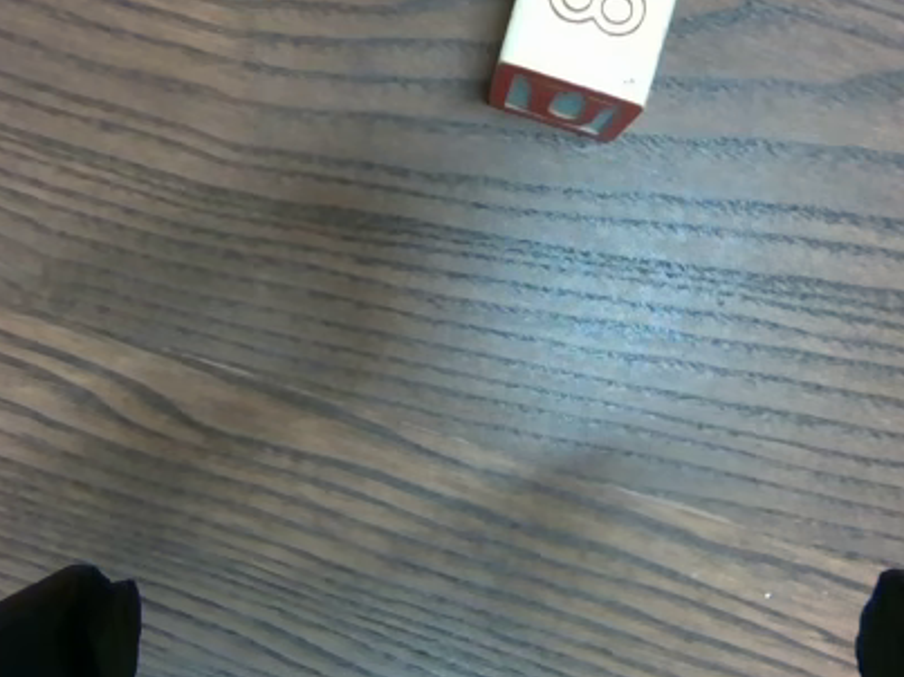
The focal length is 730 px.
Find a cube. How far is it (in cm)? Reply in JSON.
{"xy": [595, 1], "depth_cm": 14.2}
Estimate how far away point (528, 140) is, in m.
0.172
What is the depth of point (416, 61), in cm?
17.0
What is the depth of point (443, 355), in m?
0.172
